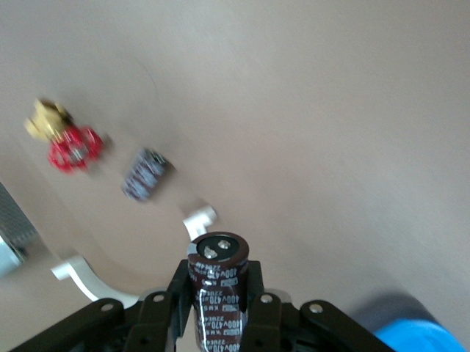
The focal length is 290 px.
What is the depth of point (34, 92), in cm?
29.9
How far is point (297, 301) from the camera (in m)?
0.32
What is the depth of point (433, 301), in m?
0.30
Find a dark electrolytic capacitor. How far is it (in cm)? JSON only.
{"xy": [145, 172], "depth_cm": 27.4}
